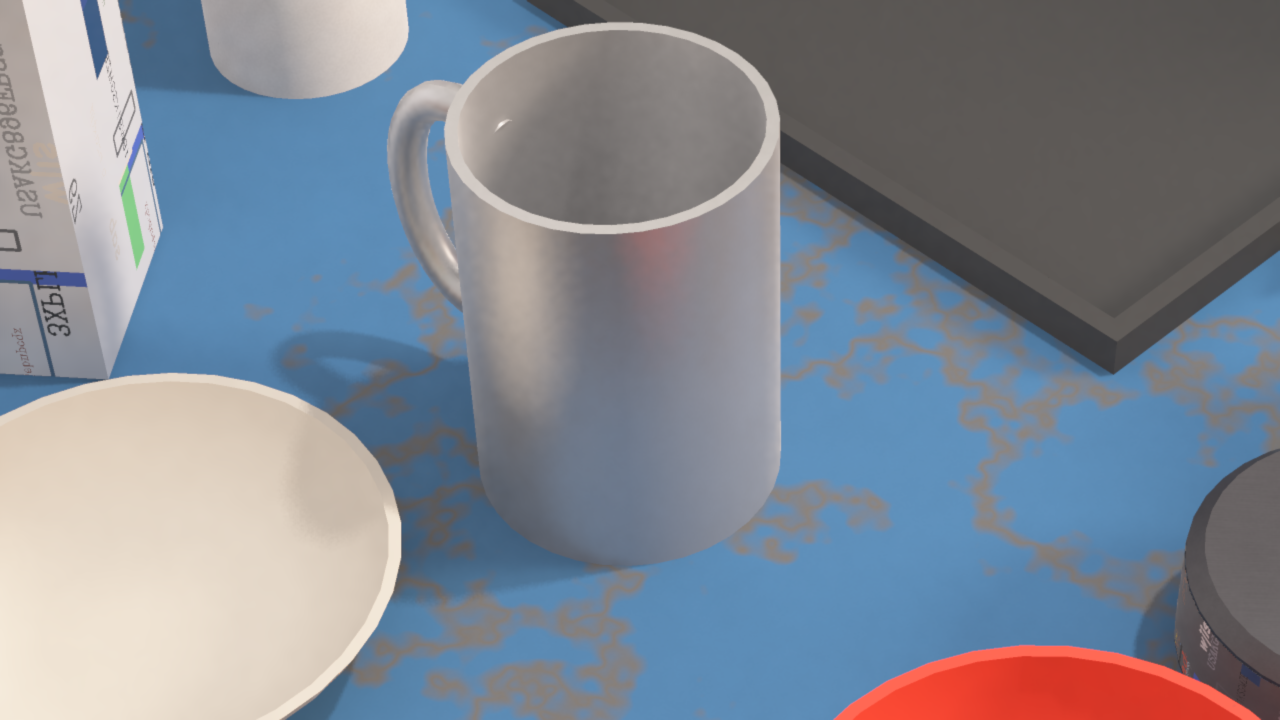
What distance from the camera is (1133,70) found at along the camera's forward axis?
833 millimetres

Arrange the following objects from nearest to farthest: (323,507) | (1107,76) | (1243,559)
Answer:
(1243,559) < (323,507) < (1107,76)

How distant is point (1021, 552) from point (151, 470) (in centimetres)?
21.8

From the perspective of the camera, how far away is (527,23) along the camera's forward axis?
865 mm

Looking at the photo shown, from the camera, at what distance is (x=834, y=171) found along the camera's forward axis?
2.609ft

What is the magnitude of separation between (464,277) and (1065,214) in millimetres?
198

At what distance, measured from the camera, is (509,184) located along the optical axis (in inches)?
27.56

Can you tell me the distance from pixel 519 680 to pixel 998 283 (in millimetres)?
179

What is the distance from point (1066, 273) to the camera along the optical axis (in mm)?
771

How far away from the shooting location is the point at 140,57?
86.0 cm

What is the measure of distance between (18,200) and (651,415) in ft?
0.569

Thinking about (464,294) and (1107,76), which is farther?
(1107,76)

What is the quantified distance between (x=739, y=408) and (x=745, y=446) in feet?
0.047

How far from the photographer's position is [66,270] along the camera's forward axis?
731mm

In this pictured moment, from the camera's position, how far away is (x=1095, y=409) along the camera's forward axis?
0.737m

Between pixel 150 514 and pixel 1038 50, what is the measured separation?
0.984ft

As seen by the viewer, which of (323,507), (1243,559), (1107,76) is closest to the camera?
(1243,559)

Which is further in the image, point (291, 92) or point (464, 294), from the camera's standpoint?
point (291, 92)

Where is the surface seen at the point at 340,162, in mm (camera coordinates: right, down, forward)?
(-86, -57, 820)

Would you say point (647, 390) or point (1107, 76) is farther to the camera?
point (1107, 76)

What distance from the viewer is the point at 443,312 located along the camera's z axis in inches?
30.42

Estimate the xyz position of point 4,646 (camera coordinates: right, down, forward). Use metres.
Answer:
(-0.152, 0.069, 0.686)

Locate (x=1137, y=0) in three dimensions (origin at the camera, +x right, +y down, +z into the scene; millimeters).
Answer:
(149, -108, 858)
